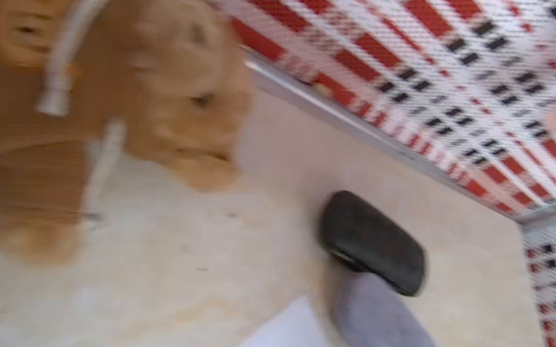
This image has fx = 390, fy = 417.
does the point at [41, 294] sit further than 4 inches away from the lens
Options: No | Yes
-> Yes
does the point at [496, 69] sit further than 30 inches away from the lens
Options: Yes | No
-> No
does the point at [532, 220] sit further than 50 inches away from the lens
Options: Yes | No
-> No
does the point at [365, 181] sit further than 11 inches away from the lens
Options: No | Yes
-> Yes
does the point at [119, 273] sit further than 5 inches away from the lens
Options: Yes | No
-> Yes
does the point at [175, 28] sit further than 7 inches away from the lens
Options: Yes | No
-> Yes
